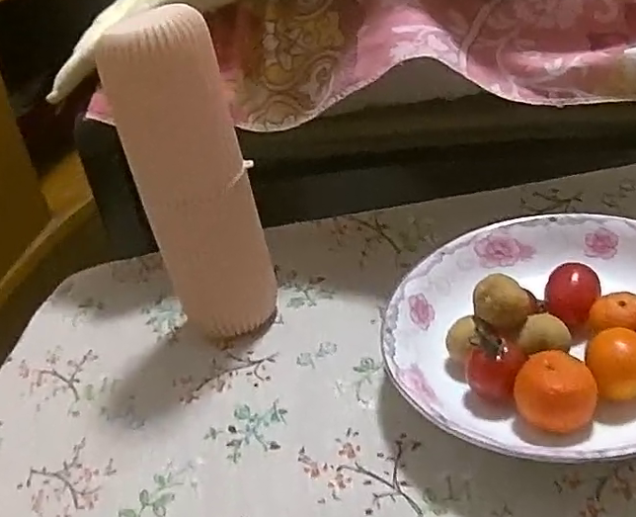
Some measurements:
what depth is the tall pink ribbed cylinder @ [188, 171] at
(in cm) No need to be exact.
That's 37 centimeters.
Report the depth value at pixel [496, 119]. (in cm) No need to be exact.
Estimated at 45 centimeters.
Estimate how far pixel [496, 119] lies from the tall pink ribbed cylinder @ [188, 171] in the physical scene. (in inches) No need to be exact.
About 8 inches apart.
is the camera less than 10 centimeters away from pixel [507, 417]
No
